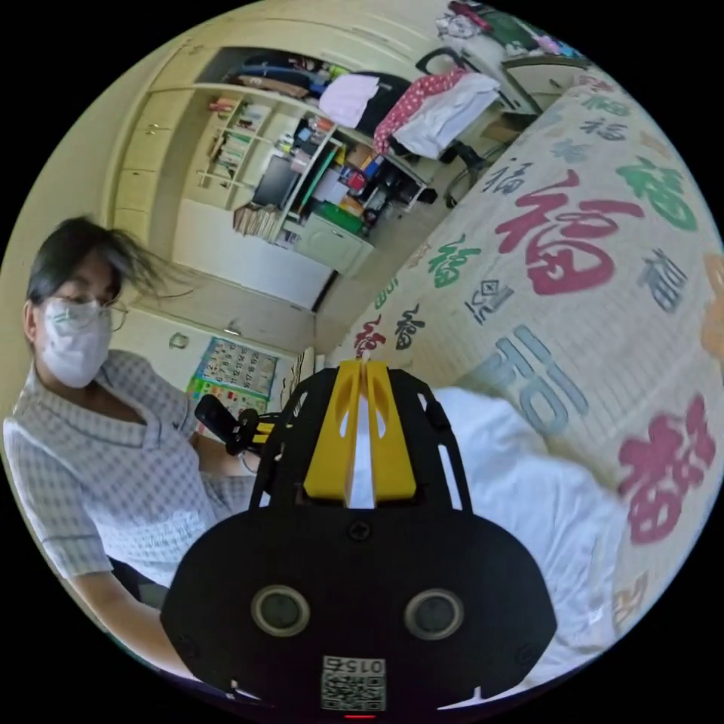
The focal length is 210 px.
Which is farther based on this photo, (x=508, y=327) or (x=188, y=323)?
(x=188, y=323)

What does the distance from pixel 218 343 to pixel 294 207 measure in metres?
1.39

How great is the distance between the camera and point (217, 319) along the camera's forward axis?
182.0 cm

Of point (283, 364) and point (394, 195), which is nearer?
point (394, 195)

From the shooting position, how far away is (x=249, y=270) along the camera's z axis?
6.954 ft

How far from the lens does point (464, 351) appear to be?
0.907 feet

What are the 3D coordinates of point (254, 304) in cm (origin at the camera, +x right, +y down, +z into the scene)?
(-128.0, -74.3, 222.4)

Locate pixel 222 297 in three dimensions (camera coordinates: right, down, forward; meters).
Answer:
(-1.579, -0.787, 1.992)

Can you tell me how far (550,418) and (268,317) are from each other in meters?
2.52

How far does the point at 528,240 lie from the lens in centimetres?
21.2

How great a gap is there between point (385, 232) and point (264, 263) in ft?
4.62

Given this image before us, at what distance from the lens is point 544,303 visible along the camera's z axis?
0.19 m

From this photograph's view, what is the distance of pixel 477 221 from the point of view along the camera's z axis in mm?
303

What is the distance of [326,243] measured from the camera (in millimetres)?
1683

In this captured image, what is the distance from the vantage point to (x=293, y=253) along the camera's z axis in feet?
6.86

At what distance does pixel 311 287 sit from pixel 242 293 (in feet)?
2.82

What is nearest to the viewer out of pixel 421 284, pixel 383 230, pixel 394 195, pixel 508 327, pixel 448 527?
pixel 448 527

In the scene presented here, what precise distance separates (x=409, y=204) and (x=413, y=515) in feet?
6.08

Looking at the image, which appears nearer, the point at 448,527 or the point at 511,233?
the point at 448,527

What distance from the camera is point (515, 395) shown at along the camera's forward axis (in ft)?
0.66

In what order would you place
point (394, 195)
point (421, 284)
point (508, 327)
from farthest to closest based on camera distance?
point (394, 195) → point (421, 284) → point (508, 327)

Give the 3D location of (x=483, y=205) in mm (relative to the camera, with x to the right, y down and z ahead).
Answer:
(226, -309, 295)

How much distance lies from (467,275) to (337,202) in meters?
1.90
